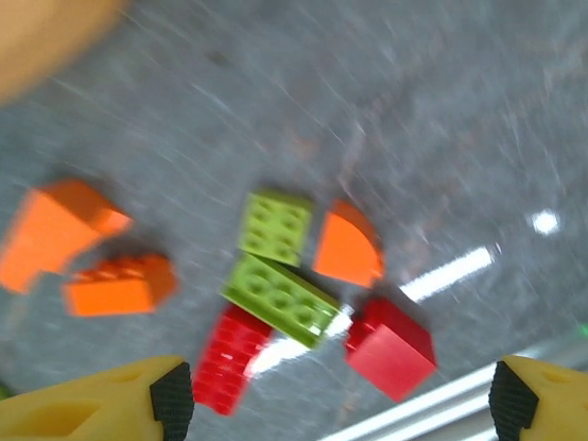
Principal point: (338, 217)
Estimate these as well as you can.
Estimate the position of the orange wedge with respect to the gripper's fingertips: three numbers x, y, z in inches, camera axes x right, y down, z forward. (0.2, -0.8, 4.3)
